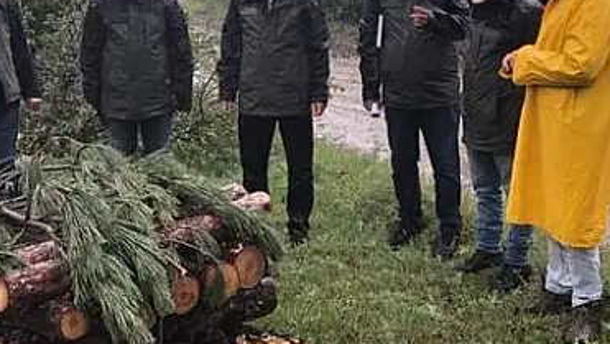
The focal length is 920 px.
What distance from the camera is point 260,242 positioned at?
3591 mm

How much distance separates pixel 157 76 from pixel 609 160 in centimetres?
276

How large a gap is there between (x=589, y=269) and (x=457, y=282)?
2.91 ft

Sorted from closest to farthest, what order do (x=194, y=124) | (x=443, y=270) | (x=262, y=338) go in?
(x=262, y=338)
(x=443, y=270)
(x=194, y=124)

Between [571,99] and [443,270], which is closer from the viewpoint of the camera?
[571,99]

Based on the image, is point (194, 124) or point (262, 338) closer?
point (262, 338)

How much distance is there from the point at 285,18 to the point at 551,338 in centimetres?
234

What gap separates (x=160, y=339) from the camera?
11.0ft

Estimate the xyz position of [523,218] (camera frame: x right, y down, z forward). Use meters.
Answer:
(1.02, 0.21, 4.28)

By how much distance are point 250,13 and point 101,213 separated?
95.0 inches

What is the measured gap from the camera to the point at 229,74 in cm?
555

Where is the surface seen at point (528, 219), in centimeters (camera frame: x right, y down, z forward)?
(104, 22, 428)

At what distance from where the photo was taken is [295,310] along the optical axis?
4.60 m

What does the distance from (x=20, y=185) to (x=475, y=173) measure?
2.40m

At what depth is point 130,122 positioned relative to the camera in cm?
563

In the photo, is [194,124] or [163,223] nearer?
[163,223]

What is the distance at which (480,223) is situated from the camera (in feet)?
16.6

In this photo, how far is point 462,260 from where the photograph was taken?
5.21 metres

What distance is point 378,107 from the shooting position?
578cm

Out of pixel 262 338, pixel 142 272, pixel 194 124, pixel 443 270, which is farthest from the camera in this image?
pixel 194 124

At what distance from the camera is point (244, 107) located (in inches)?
215

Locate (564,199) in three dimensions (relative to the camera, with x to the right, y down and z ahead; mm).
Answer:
(1138, 122, 4015)

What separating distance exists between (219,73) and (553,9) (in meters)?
2.26
